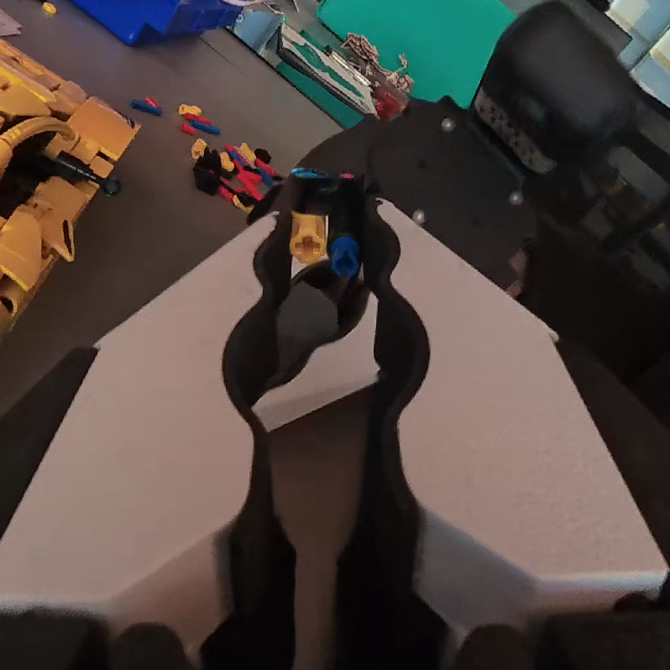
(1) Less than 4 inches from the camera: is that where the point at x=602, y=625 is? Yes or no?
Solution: yes
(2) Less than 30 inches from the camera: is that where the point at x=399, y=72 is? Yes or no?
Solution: no
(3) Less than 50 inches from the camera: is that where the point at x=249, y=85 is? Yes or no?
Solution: yes
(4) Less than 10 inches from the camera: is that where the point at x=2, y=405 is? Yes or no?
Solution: yes
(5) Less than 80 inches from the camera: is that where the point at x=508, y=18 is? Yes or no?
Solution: yes
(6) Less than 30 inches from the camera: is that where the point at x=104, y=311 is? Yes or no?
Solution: yes
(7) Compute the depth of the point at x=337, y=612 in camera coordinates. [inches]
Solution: Maybe 9.4 inches.
